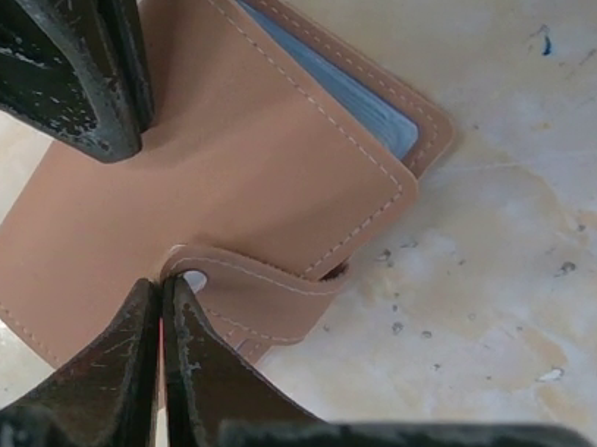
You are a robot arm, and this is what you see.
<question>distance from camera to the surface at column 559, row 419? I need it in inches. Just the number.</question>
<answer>7.2</answer>
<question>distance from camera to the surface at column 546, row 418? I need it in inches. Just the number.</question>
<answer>7.2</answer>
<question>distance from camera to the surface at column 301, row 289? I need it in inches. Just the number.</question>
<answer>5.8</answer>
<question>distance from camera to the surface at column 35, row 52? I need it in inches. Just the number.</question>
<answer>3.9</answer>
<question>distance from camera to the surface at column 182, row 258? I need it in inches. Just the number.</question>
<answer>5.5</answer>
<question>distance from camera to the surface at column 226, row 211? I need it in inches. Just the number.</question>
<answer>5.6</answer>
